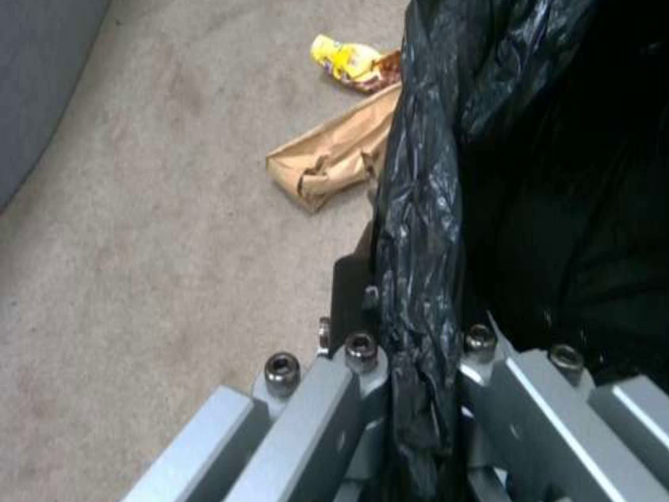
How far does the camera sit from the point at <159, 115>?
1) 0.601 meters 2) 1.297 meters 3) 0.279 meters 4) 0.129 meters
1
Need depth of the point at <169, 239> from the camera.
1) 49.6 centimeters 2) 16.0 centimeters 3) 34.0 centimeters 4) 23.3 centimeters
1
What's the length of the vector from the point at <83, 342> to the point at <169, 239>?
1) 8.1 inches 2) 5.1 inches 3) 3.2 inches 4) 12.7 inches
2
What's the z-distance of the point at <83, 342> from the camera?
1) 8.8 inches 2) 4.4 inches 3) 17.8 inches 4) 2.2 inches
3
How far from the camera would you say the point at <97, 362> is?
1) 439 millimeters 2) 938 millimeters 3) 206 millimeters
1
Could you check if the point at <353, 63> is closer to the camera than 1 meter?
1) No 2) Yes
2
